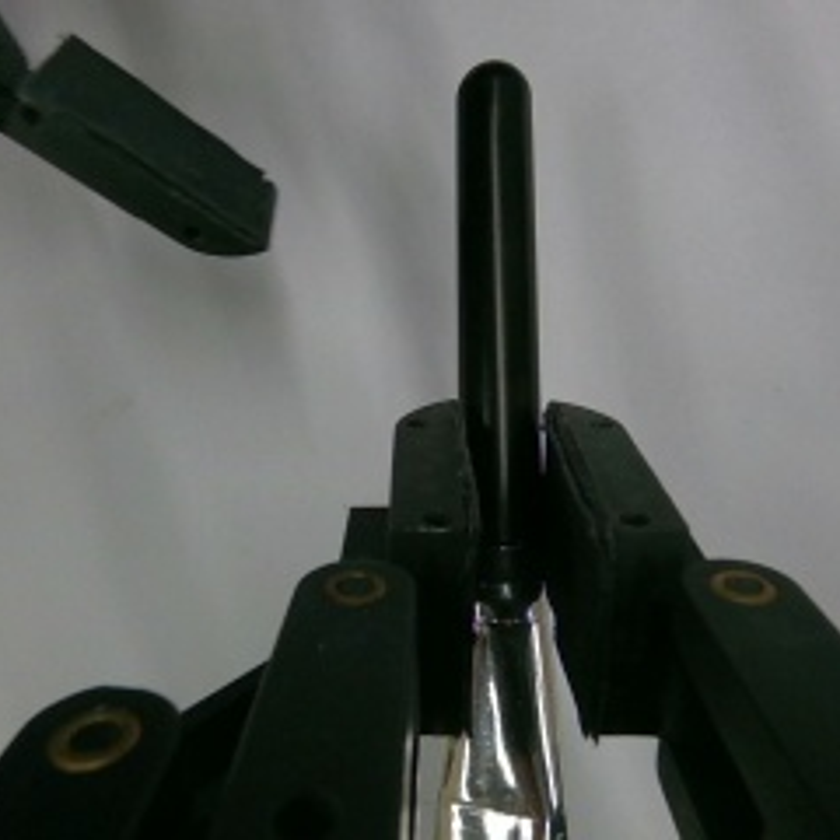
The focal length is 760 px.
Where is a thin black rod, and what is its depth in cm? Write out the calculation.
Location: (495, 187)
Edges: (498, 64), (498, 586)
Apparent size = 586 - 64 = 522 px
True size ≈ 6.4 cm
Distance = focal length · true size / apparent size = 760 · 6.4 / 522 = 9.3 cm
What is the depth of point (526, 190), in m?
0.094
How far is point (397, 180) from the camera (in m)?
0.168
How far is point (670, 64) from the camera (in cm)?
17.0
